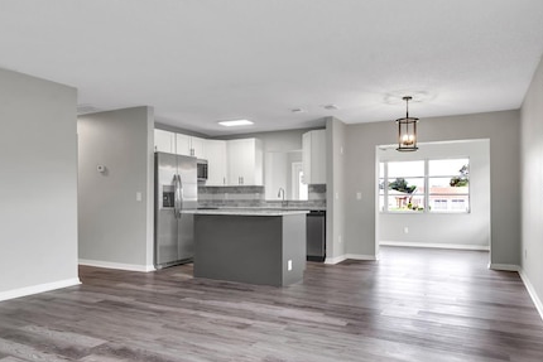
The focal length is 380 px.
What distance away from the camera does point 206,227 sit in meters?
5.41

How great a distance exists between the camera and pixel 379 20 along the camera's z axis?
10.1 feet

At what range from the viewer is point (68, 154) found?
16.7 ft

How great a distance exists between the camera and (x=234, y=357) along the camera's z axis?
255cm

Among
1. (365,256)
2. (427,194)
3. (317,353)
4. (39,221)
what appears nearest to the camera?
(317,353)

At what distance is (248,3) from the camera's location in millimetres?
2904

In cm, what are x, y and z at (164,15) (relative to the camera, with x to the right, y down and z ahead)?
(-80, -126, 316)

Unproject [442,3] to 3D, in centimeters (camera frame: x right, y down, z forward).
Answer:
(124, -128, 277)

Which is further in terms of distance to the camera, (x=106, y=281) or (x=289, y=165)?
(x=289, y=165)

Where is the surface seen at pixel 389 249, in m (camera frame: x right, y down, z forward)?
(2.69, 1.55, 8.40)

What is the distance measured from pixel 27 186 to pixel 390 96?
15.0 feet

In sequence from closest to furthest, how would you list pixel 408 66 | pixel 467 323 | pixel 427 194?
pixel 467 323 < pixel 408 66 < pixel 427 194

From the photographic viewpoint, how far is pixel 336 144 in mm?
6764

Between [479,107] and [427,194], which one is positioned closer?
[479,107]

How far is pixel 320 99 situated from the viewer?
5.43 metres

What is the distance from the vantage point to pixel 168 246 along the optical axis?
632 centimetres

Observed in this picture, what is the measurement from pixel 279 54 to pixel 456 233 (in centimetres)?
647

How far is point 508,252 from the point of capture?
5.60 meters

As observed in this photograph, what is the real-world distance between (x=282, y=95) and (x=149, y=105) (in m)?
2.11

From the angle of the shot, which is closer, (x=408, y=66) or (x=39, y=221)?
(x=408, y=66)

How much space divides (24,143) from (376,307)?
14.0 ft

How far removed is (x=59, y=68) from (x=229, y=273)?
9.96 ft

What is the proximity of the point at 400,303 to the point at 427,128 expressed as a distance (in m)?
3.66
